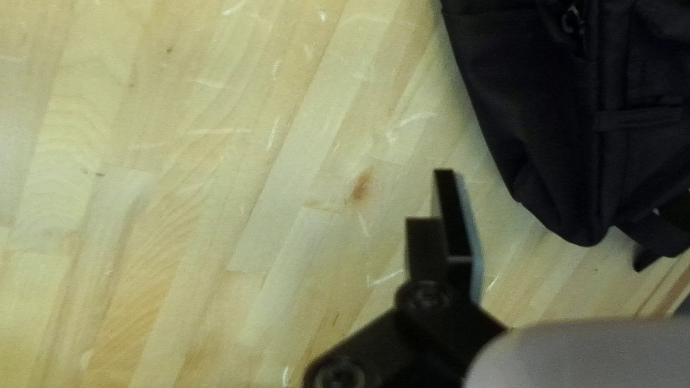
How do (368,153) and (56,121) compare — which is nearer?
(56,121)

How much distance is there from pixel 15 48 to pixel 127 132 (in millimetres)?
59

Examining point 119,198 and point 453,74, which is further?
point 453,74

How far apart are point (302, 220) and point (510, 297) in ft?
0.739

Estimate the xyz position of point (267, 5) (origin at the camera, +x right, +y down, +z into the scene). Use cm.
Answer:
(-3.7, -9.1, 28.1)

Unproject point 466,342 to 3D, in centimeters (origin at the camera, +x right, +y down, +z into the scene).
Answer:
(2.1, 2.6, 10.0)

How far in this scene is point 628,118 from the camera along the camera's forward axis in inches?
13.01

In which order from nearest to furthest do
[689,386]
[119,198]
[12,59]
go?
[689,386] → [12,59] → [119,198]

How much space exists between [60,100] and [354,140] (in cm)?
15.2

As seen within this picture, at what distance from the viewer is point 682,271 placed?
1.913 feet

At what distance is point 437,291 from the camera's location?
115 millimetres

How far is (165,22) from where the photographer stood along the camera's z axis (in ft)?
0.884

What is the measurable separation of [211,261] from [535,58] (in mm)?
226

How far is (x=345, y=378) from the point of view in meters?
0.101

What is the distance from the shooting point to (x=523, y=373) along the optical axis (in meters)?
0.081

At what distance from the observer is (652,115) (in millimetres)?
331

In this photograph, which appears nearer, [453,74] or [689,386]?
[689,386]

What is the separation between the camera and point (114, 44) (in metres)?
0.268

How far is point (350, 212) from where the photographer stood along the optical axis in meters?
0.372

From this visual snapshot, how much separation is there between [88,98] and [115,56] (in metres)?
0.024

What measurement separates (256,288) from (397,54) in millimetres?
173

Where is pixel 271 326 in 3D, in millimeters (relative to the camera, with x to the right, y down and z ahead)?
(-50, 91, 403)

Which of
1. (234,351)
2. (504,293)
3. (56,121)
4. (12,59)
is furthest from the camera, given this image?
(504,293)
